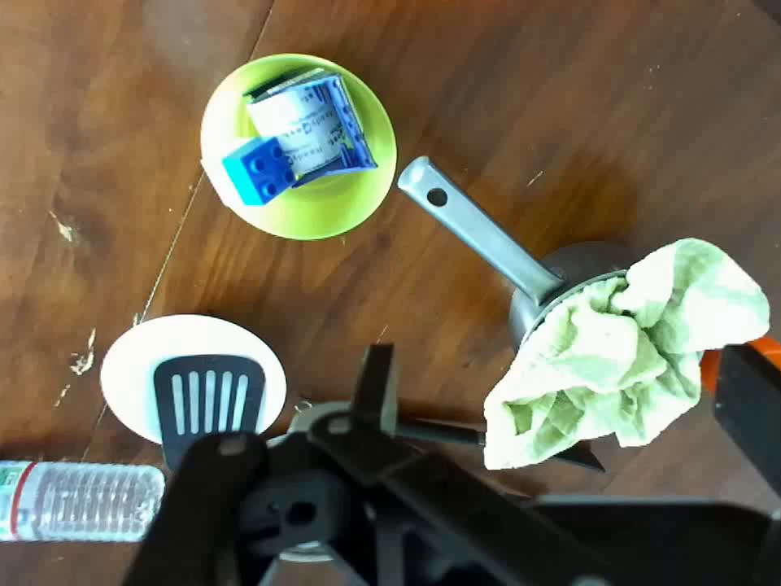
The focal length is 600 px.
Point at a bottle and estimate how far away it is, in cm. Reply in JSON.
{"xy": [76, 501], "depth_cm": 49.2}
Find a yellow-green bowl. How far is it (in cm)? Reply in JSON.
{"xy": [328, 213], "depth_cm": 40.9}
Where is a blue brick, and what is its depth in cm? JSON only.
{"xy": [259, 172], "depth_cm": 35.8}
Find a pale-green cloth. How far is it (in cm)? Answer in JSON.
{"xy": [604, 359], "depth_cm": 40.9}
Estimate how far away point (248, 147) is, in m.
0.36
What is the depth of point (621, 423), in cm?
47.4
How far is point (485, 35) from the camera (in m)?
0.40
